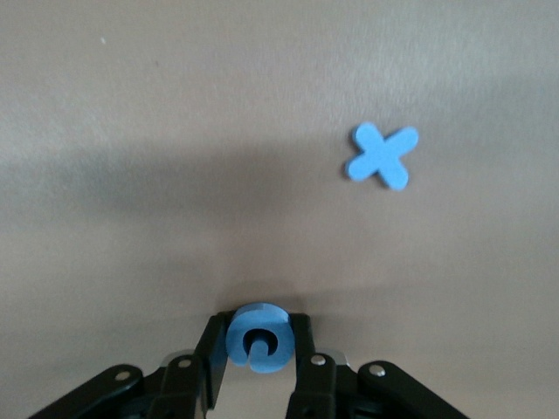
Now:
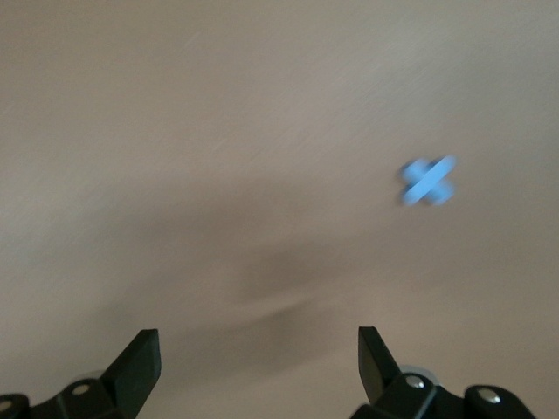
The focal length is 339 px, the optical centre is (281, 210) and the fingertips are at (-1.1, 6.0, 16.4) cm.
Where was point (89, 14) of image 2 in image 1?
out of view
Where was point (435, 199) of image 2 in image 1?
[387, 179]
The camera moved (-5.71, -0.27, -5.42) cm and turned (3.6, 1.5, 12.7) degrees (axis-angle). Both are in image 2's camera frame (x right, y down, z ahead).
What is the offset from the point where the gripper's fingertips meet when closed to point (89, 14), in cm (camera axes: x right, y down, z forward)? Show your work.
In image 1: out of view, so can't triangulate
Estimated depth ~ 17.7 cm
Right of the camera ~ -10.2 cm
Down from the camera ~ -10.4 cm
From the fingertips = (right, down, depth) - fingertips = (-10.2, -10.4, 17.7) - (-1.1, 6.0, 16.4) = (-9.1, -16.4, 1.3) cm
Would closing now pinch that exact spot? no
